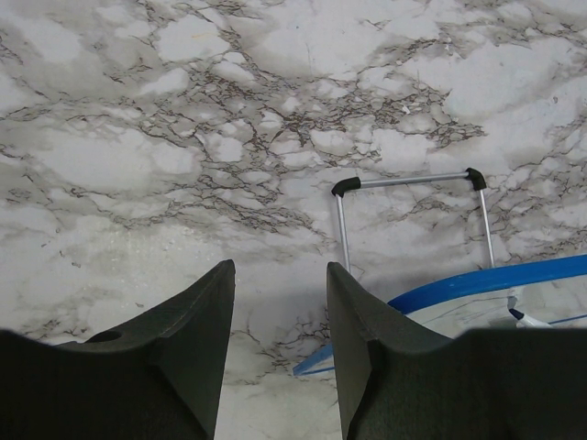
The depth gap between the spot at pixel (48, 212) and the farther spot at pixel (400, 183) is 69 millimetres.
Along the optical axis, the spot at pixel (387, 68) is offset behind the spot at pixel (56, 227) by 80 millimetres.
The distance between the camera and the spot at pixel (334, 79) comes out to 324 millimetres.
In the comparison between the spot at pixel (116, 24) and the spot at pixel (570, 44), the closer to the camera is the spot at pixel (116, 24).
The 3D distance between the spot at pixel (570, 44) and the spot at pixel (48, 212) comes to 543 millimetres.
From the spot at pixel (400, 183) to the spot at pixel (387, 68) it is 112 millimetres.
